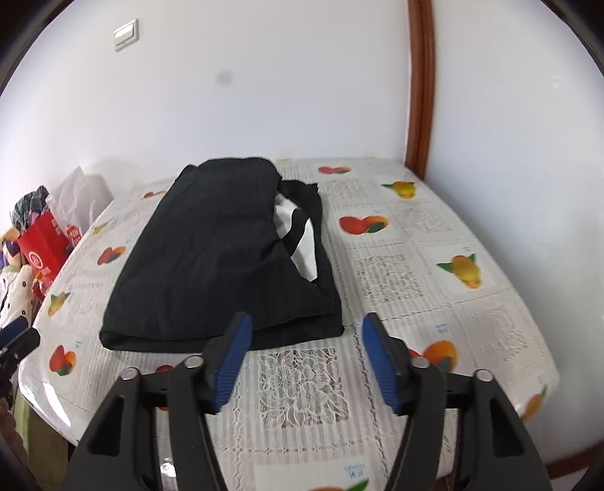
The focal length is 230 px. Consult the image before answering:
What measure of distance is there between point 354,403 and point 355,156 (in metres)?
0.599

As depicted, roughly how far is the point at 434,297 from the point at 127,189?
2.705 feet

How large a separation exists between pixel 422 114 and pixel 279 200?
0.476m

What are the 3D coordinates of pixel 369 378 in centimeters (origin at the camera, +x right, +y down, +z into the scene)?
(4.8, 9.8, 16.7)

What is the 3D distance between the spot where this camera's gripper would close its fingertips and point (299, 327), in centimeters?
7.2

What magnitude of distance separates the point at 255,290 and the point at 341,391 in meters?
0.108

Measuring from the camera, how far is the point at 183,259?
0.699ft

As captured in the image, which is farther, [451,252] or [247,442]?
[451,252]

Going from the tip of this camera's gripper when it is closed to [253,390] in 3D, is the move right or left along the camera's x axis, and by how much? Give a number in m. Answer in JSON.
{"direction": "left", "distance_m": 0.046}

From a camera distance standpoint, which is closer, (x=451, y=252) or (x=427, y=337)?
(x=427, y=337)

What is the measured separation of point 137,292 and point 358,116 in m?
0.606

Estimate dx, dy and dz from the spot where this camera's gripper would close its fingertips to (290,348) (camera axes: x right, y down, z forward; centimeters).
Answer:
(-1.8, 4.2, 6.2)

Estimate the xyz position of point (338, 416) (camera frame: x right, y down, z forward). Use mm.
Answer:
(21, 119, 145)

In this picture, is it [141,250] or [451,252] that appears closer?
[141,250]

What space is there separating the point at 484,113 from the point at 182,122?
0.691 m

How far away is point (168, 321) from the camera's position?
183 mm

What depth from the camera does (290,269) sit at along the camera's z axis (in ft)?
0.639

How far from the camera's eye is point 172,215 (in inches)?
10.86

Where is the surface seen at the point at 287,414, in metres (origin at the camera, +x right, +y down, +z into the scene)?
(-0.017, 0.119, 0.148)

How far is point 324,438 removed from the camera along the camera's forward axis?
0.132 m

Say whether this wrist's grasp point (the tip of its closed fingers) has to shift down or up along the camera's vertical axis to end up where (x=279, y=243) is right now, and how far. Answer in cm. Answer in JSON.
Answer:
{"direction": "up", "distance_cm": 4.9}

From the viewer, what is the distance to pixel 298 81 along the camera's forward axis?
1.484 ft

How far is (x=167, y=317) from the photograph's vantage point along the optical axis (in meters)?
0.185

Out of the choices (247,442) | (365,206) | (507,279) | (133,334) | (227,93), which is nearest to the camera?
(247,442)

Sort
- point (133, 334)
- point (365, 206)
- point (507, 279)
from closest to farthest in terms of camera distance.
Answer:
1. point (133, 334)
2. point (507, 279)
3. point (365, 206)

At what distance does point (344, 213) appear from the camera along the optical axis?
0.350m

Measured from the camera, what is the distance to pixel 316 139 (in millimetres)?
559
